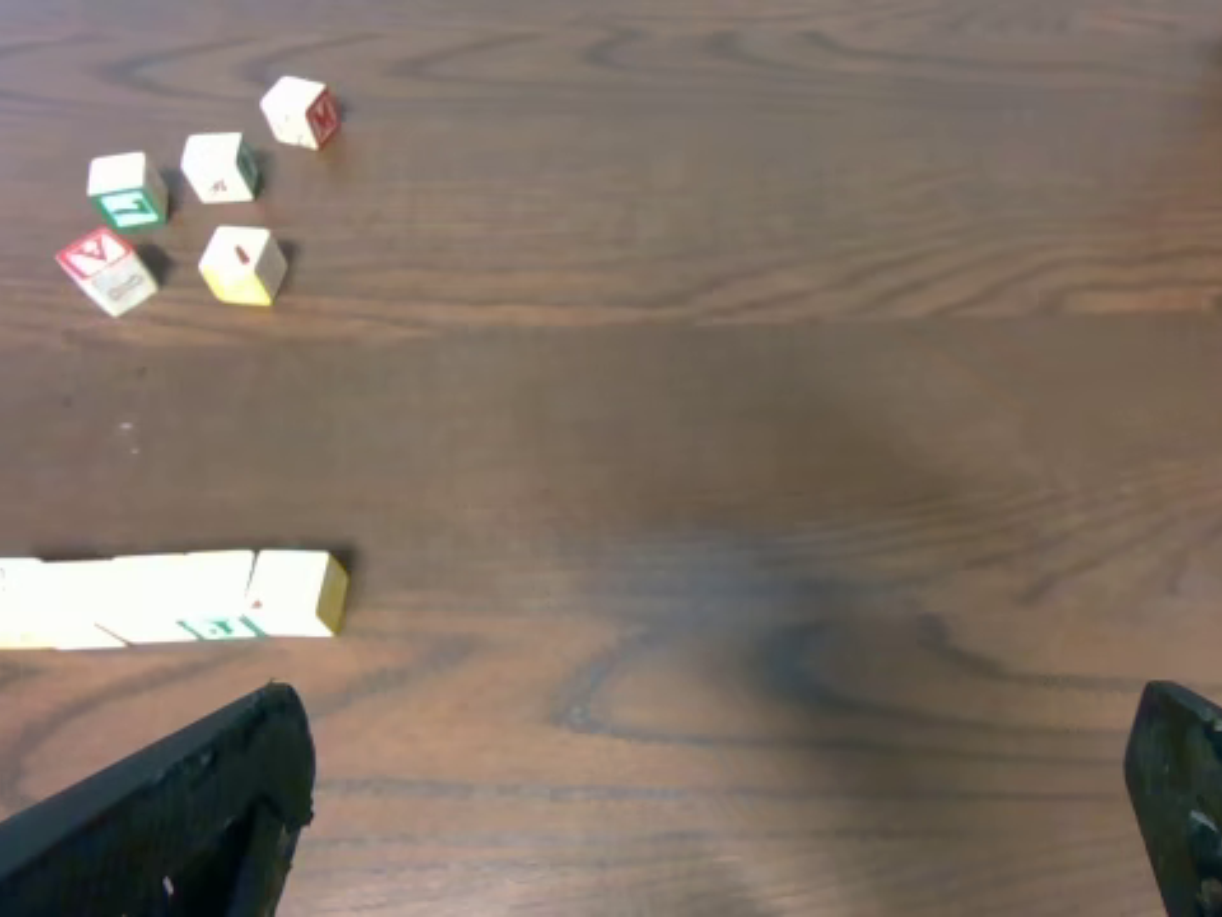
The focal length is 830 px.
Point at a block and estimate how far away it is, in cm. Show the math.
Position in the image: (105, 266)
Edges: (87, 293), (132, 248)
Size in the image = √((132 - 87)² + (293 - 248)²) = 64 px
Physical size ≈ 3.4 cm
Depth = focal length · physical size / size in the image = 830 · 3.4 / 64 = 44.1 cm
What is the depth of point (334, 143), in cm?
54.0
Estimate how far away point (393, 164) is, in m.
0.533
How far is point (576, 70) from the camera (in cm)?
59.0
